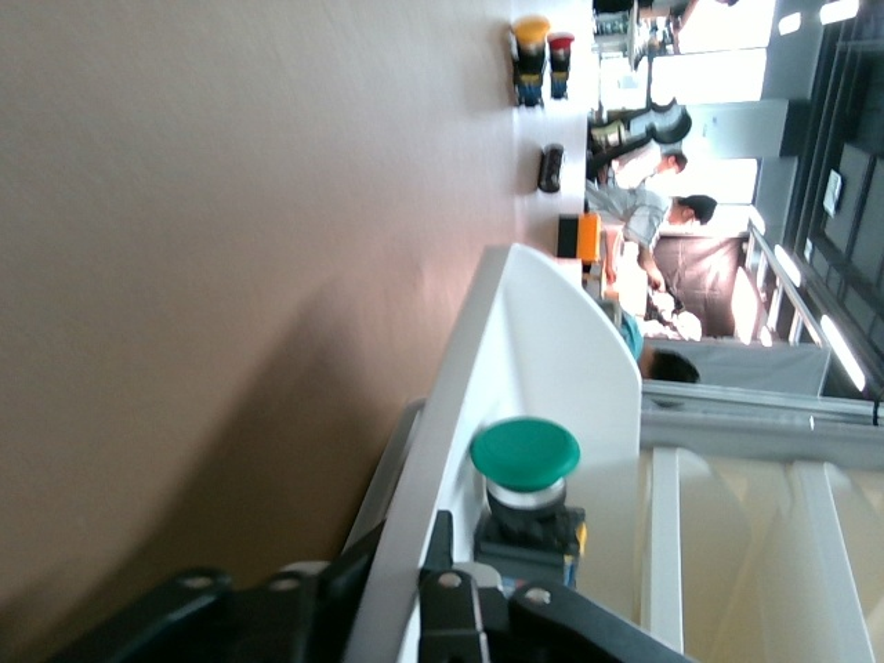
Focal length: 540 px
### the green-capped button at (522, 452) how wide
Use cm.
I'd put it at 3.8cm.

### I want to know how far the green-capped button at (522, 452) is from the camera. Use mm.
Roughly 189mm.

